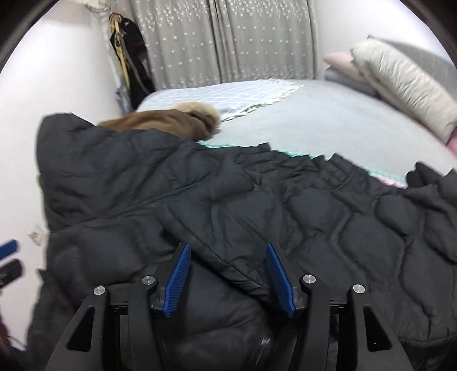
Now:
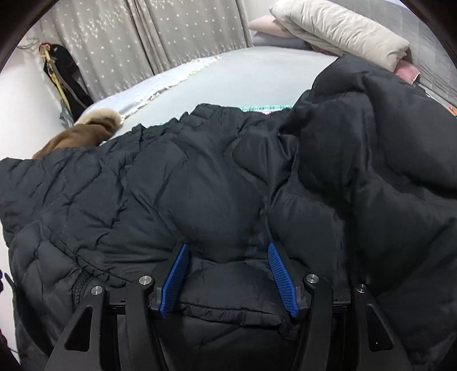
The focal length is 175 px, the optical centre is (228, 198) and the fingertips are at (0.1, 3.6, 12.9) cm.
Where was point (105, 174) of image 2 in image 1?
[264, 193]
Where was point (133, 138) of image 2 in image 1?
[264, 158]
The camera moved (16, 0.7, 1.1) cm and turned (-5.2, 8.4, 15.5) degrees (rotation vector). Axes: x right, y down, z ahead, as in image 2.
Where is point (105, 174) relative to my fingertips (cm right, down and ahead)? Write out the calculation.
Match in image 1: (264, 193)
Lens distortion: too large to triangulate
Depth ≈ 16.7 cm
Right of the camera ≈ -14.5 cm
Down from the camera ≈ -2.7 cm
Offset = (right, down, depth) − fingertips = (-14.5, -2.7, 16.7) − (0.1, 3.6, 12.9) = (-14.6, -6.3, 3.8) cm
Between the fingers? no
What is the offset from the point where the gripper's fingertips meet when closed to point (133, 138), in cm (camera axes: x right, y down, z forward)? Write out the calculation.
Match in image 1: (264, 158)
Lens distortion: too large to triangulate
Depth ≈ 25.5 cm
Right of the camera ≈ -16.3 cm
Down from the camera ≈ -10.3 cm
Offset = (right, down, depth) − fingertips = (-16.3, -10.3, 25.5) − (0.1, 3.6, 12.9) = (-16.4, -13.9, 12.6) cm
Between the fingers? no
